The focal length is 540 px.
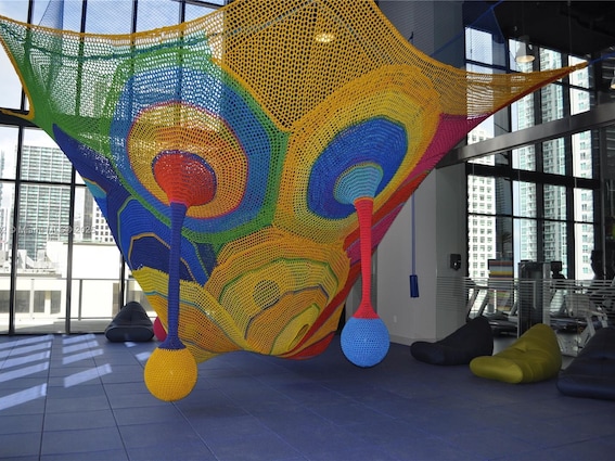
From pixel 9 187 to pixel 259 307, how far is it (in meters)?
6.26

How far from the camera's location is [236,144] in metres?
3.29

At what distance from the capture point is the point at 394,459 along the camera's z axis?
10.2 feet

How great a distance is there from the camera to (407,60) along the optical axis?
3.14m

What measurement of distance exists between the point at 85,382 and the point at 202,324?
5.64 feet

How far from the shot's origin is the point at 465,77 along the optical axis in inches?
139

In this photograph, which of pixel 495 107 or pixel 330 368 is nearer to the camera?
pixel 495 107

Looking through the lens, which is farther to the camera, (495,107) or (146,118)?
(495,107)

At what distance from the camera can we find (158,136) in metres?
3.26

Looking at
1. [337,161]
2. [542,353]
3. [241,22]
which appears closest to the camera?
[241,22]

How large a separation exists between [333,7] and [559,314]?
483 cm

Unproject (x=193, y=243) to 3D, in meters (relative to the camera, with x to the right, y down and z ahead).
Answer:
(-0.83, 0.09, 3.97)

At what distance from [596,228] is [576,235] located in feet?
0.79

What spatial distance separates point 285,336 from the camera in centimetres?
444

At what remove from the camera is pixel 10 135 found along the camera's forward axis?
28.4ft

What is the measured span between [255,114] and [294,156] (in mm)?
411

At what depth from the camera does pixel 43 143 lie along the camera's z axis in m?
8.84

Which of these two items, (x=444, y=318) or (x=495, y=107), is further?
(x=444, y=318)

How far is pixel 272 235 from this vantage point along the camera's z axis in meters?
3.96

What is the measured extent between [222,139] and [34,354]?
16.2ft

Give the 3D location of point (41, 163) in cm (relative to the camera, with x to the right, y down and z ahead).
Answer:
(-432, -109, 881)

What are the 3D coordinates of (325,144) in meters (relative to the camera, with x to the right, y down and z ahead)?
(0.11, -0.53, 3.37)

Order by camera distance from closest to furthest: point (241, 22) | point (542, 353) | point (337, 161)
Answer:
point (241, 22) < point (337, 161) < point (542, 353)
